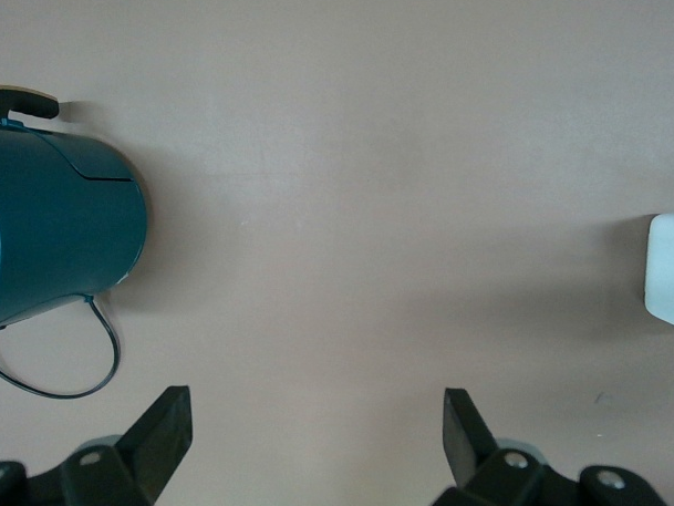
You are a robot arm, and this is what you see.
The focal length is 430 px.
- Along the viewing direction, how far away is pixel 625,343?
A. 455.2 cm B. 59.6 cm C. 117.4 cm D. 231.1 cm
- B
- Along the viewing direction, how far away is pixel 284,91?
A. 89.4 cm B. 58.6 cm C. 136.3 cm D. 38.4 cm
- B
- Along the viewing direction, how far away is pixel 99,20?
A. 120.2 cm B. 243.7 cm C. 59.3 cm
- C
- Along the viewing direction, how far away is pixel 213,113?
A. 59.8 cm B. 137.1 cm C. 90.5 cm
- A
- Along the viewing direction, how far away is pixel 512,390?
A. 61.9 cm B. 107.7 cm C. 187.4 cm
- A
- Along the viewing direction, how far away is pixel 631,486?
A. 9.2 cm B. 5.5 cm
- A
